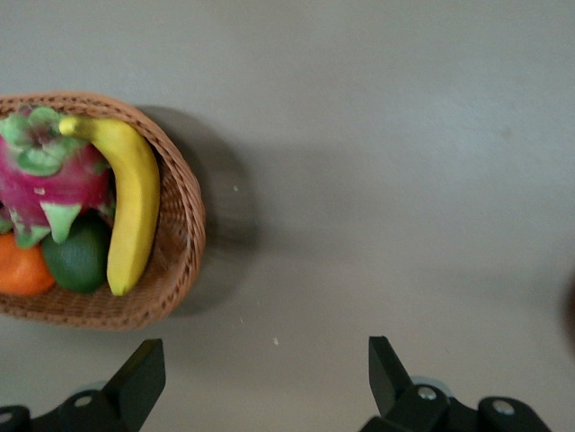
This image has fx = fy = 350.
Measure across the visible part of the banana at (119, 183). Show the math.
Actual size ≈ 15.6 cm
Edges: (99, 119), (146, 265)
Apparent size = √((146 − 99)² + (265 − 119)²) = 153 px
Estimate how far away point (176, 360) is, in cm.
44.4
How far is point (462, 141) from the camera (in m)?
0.33
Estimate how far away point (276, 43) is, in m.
0.34
